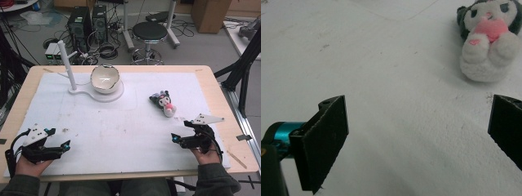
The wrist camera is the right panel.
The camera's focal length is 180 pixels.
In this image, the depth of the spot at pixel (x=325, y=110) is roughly 8 cm.
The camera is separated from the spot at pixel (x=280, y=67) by 23 cm.
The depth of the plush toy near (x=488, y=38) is 15 cm.
